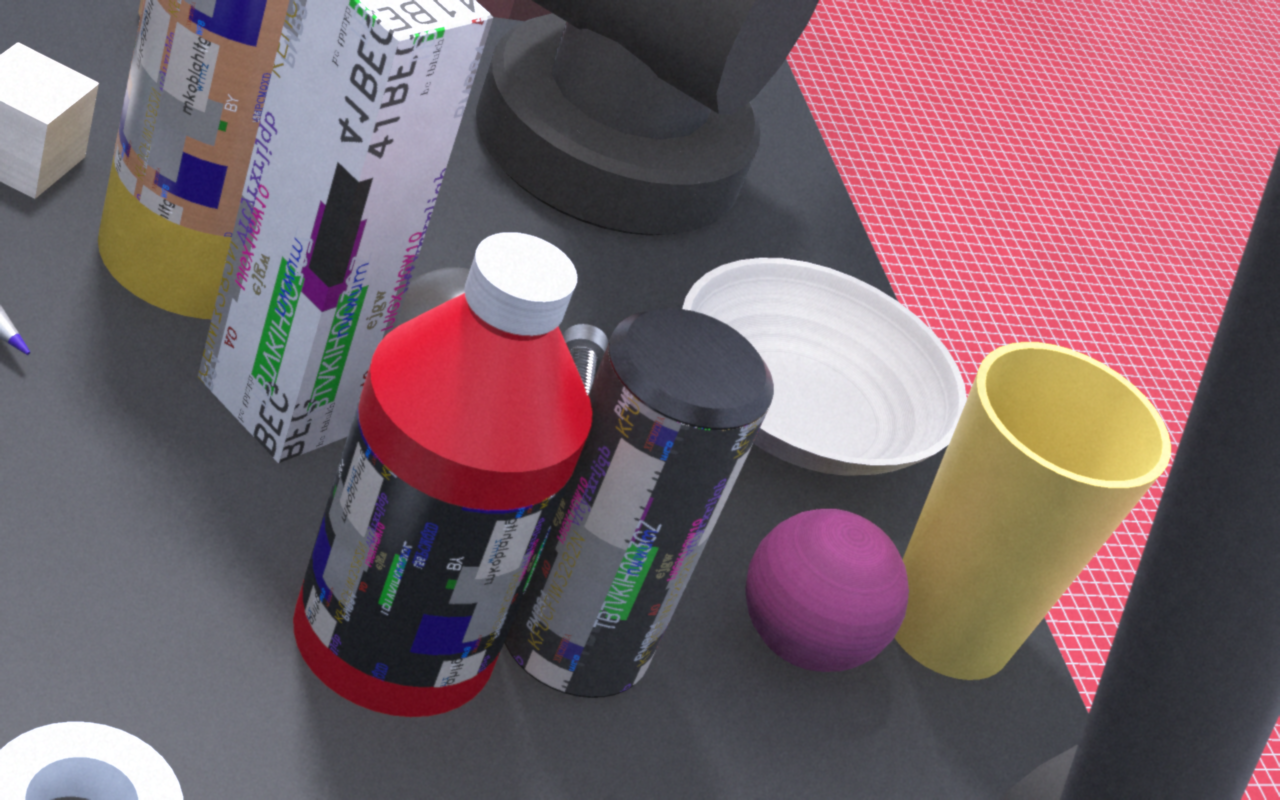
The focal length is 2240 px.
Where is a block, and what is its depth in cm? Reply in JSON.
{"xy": [41, 119], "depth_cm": 82.8}
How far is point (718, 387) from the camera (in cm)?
67.3
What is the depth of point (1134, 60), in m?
3.003
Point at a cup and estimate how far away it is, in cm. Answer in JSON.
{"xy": [1022, 505], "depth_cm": 74.7}
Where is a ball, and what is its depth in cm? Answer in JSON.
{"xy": [827, 590], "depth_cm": 75.3}
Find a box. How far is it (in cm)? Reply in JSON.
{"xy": [336, 208], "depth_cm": 71.8}
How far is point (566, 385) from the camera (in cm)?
66.0
